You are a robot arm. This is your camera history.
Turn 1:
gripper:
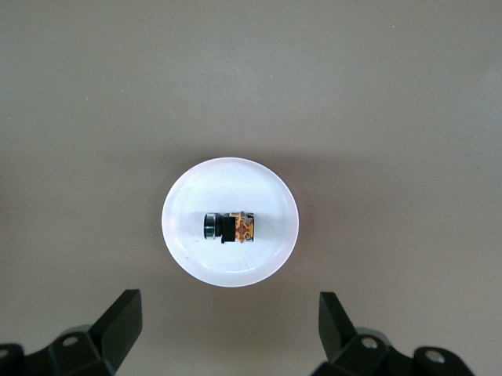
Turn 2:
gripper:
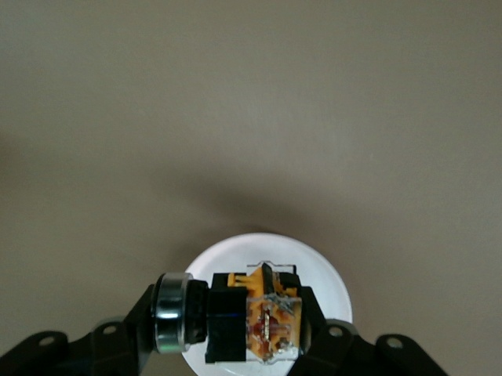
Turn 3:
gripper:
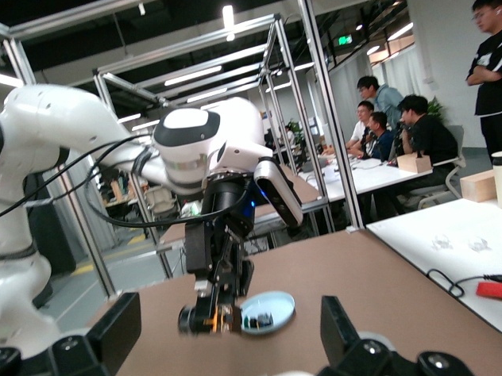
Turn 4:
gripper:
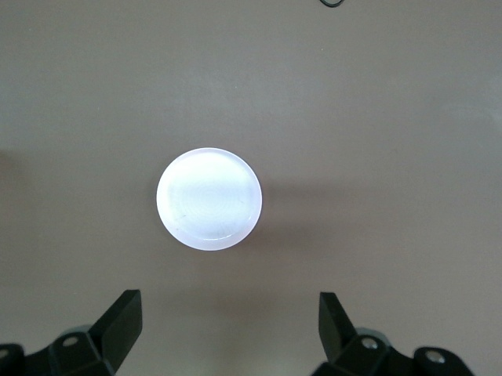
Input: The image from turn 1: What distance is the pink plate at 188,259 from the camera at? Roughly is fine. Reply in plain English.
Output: 17 in or so.
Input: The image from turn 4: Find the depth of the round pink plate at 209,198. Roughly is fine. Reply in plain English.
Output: It's about 22 in away.
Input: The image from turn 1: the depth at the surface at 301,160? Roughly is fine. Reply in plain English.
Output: The camera is 16 in from the surface at 301,160.
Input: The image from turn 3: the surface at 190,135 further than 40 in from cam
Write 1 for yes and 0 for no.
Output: 0
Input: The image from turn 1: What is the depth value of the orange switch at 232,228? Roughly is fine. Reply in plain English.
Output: I'd estimate 16 in.
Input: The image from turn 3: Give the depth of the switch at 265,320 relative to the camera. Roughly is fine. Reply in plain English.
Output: I'd estimate 34 in.
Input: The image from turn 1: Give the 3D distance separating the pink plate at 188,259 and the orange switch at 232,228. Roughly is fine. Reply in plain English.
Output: That's roughly 3 in.
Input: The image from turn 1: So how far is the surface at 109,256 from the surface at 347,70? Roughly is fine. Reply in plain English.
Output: They're about 16 in apart.
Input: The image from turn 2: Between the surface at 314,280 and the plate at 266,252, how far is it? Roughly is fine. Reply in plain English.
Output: I get 2 in.
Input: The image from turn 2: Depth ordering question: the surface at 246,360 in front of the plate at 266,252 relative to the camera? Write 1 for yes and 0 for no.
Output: 1
